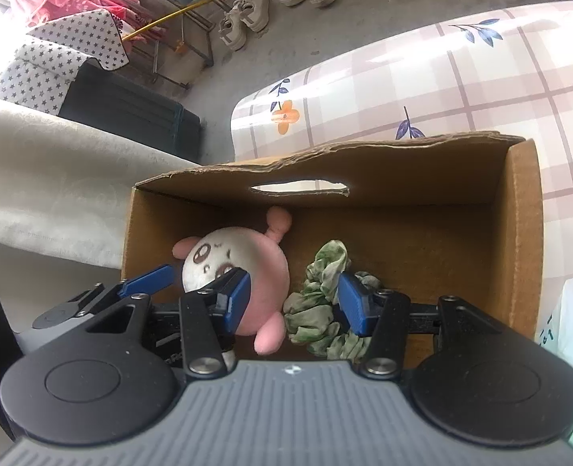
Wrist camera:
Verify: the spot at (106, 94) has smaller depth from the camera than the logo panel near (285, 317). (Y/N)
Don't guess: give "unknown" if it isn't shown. unknown
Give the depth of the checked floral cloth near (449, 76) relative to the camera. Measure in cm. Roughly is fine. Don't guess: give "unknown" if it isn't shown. 19 cm.
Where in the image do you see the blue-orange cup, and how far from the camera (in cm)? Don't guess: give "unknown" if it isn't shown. unknown
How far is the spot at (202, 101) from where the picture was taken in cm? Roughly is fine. 110 cm.
